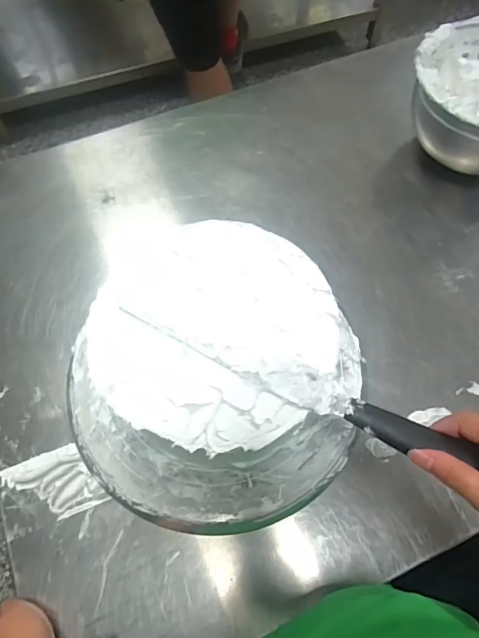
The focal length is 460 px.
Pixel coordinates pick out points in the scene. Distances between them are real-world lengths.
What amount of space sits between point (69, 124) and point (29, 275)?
4.482ft

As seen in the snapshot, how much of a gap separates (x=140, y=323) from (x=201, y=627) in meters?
0.336

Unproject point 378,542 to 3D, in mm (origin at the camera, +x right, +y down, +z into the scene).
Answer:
(154, 248, 507)

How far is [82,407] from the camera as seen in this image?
0.442 m

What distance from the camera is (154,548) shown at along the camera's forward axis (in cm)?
50.9

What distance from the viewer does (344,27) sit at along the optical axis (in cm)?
193.2

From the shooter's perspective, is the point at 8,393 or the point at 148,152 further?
the point at 148,152

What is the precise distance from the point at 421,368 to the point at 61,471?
46.7cm

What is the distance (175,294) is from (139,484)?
176 mm

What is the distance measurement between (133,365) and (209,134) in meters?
0.576

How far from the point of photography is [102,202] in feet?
2.382

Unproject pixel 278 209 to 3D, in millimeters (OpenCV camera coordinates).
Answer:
(61, -171, 711)

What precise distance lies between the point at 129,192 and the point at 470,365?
0.566 metres

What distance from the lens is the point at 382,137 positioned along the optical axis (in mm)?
783

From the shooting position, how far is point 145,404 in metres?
0.340

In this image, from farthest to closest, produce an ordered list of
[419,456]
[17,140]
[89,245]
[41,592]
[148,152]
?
[17,140] → [148,152] → [89,245] → [41,592] → [419,456]

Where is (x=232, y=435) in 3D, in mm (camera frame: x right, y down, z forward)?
(-5, 85, 330)

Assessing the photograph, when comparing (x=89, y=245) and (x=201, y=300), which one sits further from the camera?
(x=89, y=245)

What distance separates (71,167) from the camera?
753mm

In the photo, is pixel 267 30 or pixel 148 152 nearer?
pixel 148 152

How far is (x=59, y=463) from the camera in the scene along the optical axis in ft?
1.793

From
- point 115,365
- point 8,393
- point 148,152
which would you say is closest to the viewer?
point 115,365

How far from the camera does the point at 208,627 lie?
474mm
